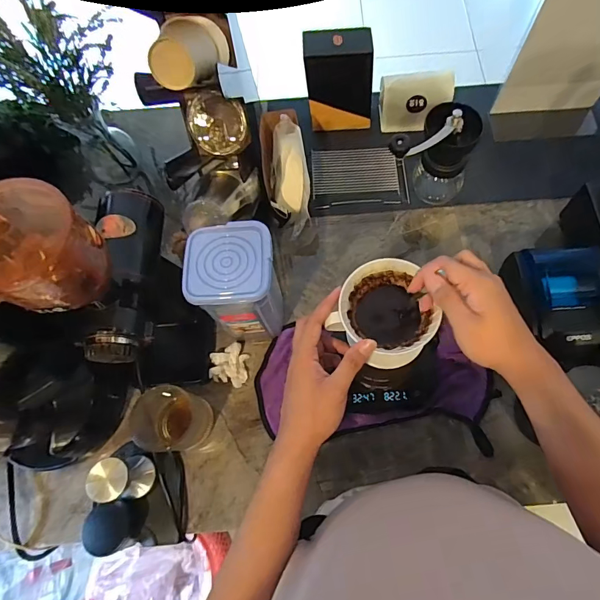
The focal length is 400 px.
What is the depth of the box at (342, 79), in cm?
72.3
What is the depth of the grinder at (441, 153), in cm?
64.4
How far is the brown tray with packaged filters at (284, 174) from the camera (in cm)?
66.9
